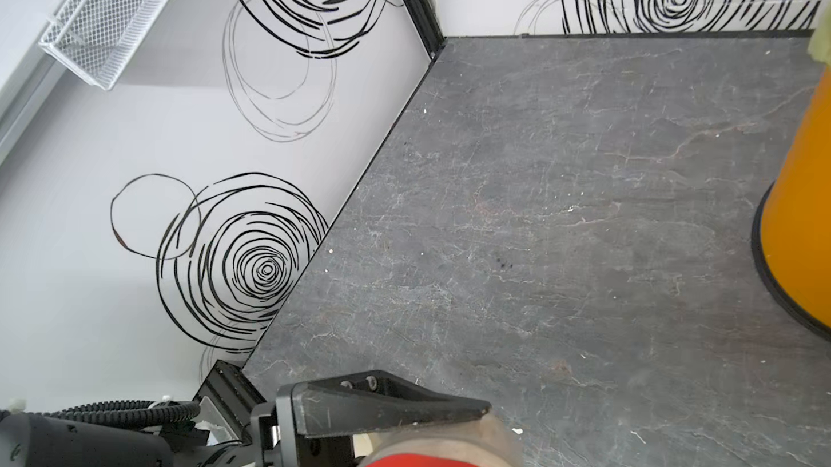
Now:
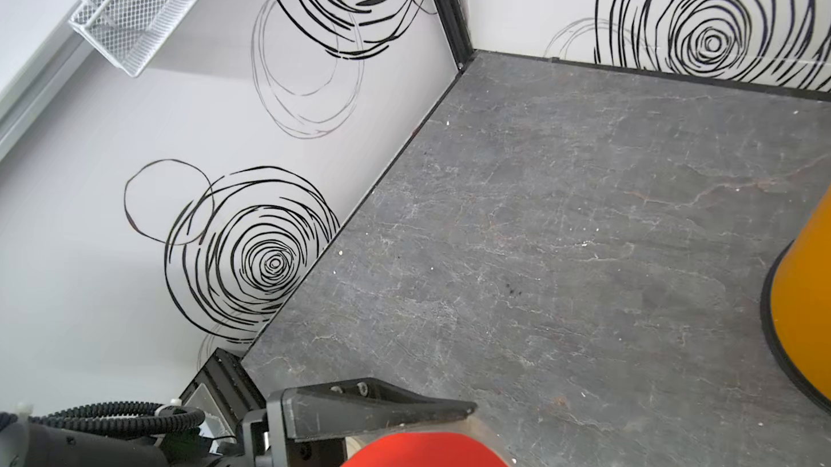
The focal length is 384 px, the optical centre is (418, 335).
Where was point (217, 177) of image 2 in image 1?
[201, 188]
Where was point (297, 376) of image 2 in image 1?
[298, 376]
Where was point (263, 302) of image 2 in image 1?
[259, 310]
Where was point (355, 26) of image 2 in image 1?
[324, 24]
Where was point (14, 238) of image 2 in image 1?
[5, 266]
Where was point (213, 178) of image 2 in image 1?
[197, 189]
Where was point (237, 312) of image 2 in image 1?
[233, 322]
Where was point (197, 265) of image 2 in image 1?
[190, 278]
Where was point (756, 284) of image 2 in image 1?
[745, 225]
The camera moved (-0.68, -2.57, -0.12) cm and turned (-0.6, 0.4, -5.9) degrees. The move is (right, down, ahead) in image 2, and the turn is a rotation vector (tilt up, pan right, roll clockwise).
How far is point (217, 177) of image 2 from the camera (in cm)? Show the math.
Same point in image 1: (201, 188)
Lens distortion: small, but non-square pixels can throw off triangulation
Depth by eye ≈ 60.1 cm
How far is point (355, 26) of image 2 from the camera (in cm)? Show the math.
Same point in image 1: (324, 24)
Lens distortion: small, but non-square pixels can throw off triangulation
Depth by eye ≈ 63.3 cm
